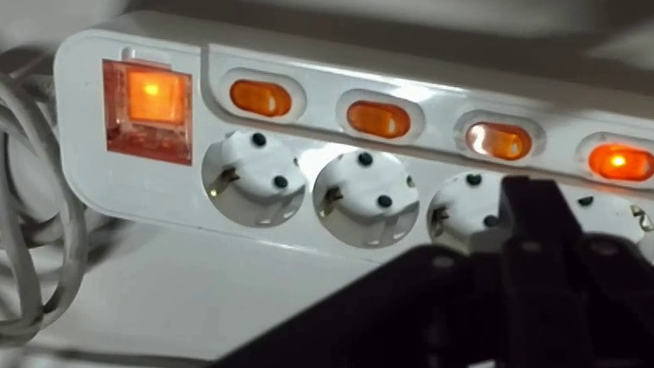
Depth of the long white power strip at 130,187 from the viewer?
~0.253 meters

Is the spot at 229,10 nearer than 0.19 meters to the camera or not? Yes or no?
No

